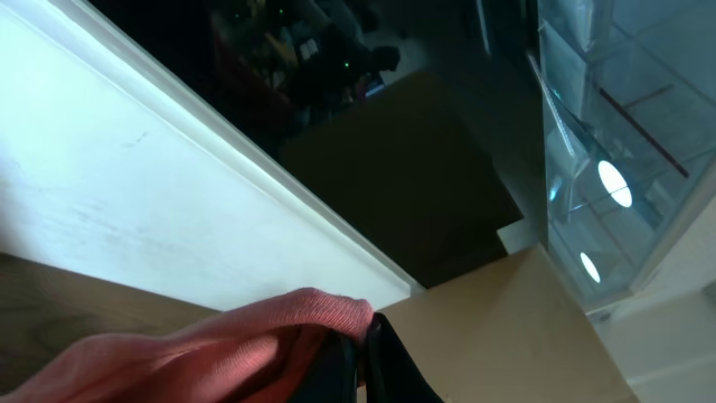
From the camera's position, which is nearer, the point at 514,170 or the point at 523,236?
the point at 514,170

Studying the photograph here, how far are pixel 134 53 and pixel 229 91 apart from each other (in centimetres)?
11.2

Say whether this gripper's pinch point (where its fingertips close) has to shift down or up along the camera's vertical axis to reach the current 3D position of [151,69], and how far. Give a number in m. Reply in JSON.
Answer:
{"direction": "up", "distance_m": 0.177}

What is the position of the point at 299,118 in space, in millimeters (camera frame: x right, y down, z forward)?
(-90, -124, 533)

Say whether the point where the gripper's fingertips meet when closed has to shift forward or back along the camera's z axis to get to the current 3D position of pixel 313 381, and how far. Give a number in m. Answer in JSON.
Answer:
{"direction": "back", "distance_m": 0.035}

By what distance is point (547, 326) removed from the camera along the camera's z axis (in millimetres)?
993

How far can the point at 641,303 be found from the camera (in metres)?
2.762

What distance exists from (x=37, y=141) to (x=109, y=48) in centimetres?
15.0

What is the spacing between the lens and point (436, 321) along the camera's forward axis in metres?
1.086

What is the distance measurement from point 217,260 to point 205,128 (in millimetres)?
322

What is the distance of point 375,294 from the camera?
1056mm

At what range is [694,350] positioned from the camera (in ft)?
8.373

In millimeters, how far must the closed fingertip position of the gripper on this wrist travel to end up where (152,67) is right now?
415

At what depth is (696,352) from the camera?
2.545m

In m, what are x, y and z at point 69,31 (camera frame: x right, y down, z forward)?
(-0.263, -0.155, 0.326)

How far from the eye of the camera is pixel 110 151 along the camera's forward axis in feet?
1.425

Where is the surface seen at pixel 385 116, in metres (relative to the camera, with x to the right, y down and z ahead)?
(0.040, -0.138, 0.586)

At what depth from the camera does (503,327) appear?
3.356 feet

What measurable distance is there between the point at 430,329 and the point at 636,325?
8.437ft

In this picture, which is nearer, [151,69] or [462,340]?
[151,69]

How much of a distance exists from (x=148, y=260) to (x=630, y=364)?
10.796 feet

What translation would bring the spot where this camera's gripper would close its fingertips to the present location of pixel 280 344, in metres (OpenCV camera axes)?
(-0.021, 0.006, 0.005)

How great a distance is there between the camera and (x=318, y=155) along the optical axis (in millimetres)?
605

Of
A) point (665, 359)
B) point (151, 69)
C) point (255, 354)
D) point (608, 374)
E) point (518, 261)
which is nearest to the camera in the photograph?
point (255, 354)

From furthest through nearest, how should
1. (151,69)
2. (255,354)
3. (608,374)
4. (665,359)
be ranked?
(665,359) > (608,374) > (151,69) > (255,354)

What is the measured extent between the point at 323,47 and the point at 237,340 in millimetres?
430

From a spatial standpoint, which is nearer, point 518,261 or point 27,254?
point 27,254
